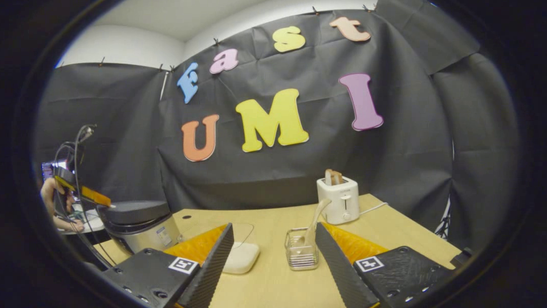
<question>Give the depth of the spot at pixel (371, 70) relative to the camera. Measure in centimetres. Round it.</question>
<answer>The spot at pixel (371, 70) sits 46 centimeters from the camera.</answer>
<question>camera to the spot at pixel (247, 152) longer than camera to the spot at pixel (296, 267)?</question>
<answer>yes</answer>
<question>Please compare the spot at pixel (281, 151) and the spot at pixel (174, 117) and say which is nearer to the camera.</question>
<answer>Between the spot at pixel (281, 151) and the spot at pixel (174, 117), the one more in the foreground is the spot at pixel (281, 151).</answer>
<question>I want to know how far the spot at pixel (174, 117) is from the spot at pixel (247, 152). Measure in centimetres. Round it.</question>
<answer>In the real scene, the spot at pixel (174, 117) and the spot at pixel (247, 152) are separated by 51 centimeters, point to point.</answer>
